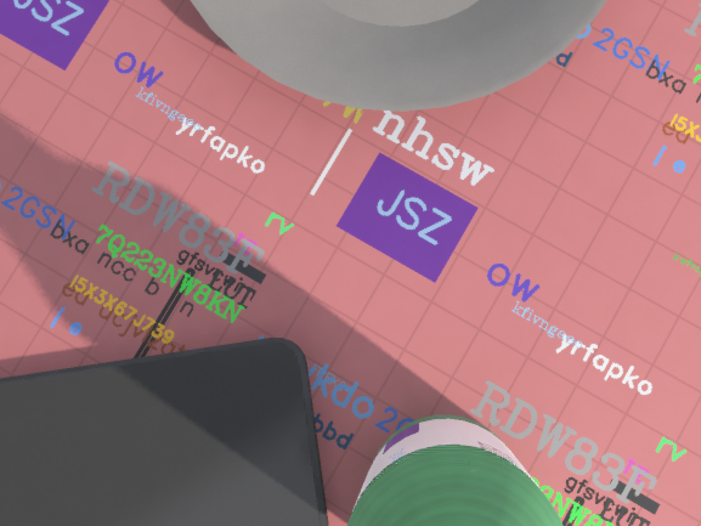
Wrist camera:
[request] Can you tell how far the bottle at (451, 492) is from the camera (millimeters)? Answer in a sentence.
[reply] The range from the camera to the bottle at (451, 492) is 169 mm.
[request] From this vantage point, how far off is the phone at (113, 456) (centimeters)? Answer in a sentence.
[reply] Seen from the camera, the phone at (113, 456) lies at a depth of 27.3 cm.
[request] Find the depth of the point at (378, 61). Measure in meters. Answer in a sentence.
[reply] The point at (378, 61) sits 0.275 m from the camera.
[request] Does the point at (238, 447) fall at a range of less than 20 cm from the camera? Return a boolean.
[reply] False
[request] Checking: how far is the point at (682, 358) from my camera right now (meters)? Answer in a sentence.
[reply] The distance between the lens and the point at (682, 358) is 0.267 m.
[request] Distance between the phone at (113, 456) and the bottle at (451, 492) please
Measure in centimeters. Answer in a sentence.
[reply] From the phone at (113, 456) to the bottle at (451, 492) it is 14.7 cm.
